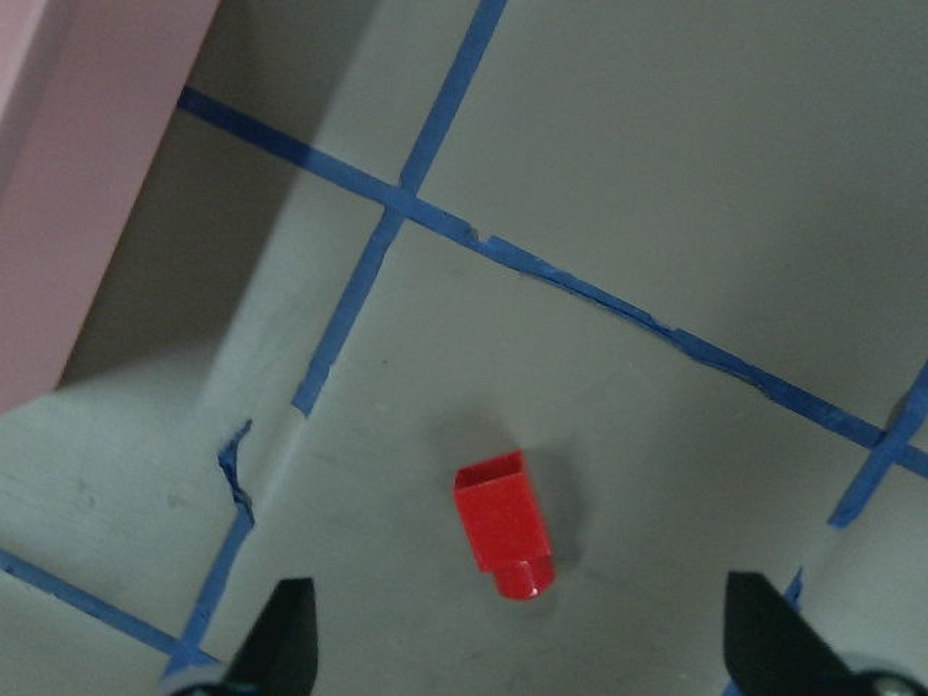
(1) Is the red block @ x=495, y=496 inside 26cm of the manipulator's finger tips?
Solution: yes
